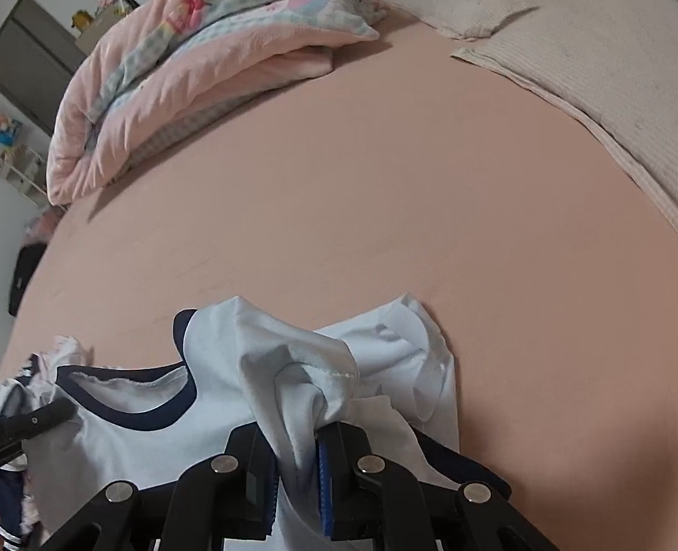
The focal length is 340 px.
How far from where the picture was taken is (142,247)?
51.2cm

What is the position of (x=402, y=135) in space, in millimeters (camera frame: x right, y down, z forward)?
(73, -155, 358)

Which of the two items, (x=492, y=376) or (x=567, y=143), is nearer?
(x=492, y=376)

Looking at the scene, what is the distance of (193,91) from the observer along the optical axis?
0.563 metres

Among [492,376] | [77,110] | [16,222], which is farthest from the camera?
[16,222]

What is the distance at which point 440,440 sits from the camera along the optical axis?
0.565 feet

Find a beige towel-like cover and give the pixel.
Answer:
(624, 64)

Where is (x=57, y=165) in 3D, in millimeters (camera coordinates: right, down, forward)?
(-738, -321, 666)

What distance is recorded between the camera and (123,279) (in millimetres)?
490

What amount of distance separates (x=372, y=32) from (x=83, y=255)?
31.85 inches

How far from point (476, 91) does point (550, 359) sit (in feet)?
1.061

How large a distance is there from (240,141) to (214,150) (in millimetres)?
73

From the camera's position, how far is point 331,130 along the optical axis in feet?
1.402

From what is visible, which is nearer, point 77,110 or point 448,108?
point 448,108

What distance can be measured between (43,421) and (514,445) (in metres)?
0.334

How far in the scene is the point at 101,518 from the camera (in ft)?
0.145

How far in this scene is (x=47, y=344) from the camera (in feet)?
1.806

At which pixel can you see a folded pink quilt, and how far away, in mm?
(190, 64), 515 mm

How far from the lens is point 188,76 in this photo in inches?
20.84
